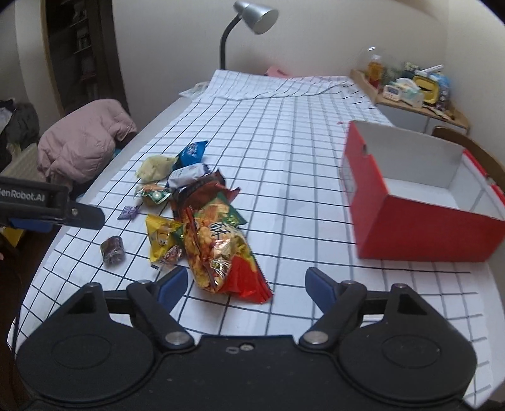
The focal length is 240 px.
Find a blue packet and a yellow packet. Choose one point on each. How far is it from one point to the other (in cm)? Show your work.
Blue packet: pixel (192, 154), depth ≈ 41.0 cm
Yellow packet: pixel (165, 250), depth ≈ 29.0 cm
Gap in the image plane ≈ 15.5 cm
Depth gap = 41.0 - 29.0 = 12.0 cm
Distance = √(gap in the image plane² + depth gap²) = √(15.5² + 12.0²) = 19.6 cm
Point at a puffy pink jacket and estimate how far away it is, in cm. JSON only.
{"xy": [78, 146], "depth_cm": 80.1}
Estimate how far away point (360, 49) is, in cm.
86.2
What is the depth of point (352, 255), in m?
0.29
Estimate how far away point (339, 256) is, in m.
0.29
